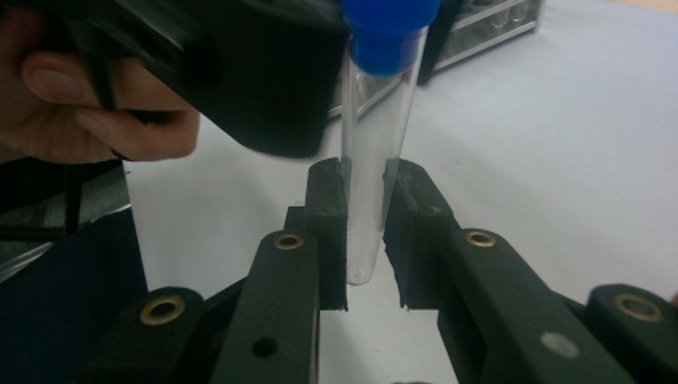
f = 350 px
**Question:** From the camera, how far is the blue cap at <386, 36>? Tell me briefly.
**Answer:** Along the camera's viewing axis, the blue cap at <386, 36> is 51 mm out.

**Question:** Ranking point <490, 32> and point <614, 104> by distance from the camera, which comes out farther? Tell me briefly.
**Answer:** Looking at point <490, 32> and point <614, 104>, the one further back is point <490, 32>.

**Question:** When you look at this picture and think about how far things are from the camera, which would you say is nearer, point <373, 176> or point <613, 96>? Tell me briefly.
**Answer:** Of point <373, 176> and point <613, 96>, the shallower in depth is point <373, 176>.

